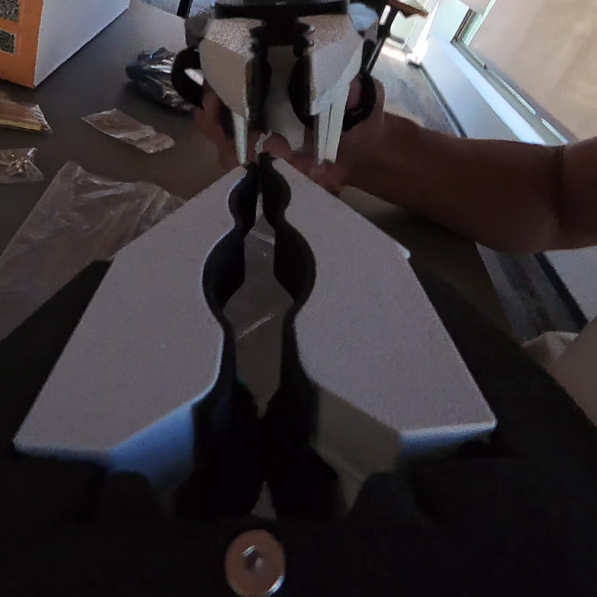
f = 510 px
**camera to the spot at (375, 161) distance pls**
14.6 in

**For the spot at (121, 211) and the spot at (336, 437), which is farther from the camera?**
the spot at (121, 211)

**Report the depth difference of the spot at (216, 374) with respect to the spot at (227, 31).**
-5.1 in

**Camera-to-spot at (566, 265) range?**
90.4 in

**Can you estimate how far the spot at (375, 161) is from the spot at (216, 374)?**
12.8 in

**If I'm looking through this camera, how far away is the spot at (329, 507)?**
8.6 in

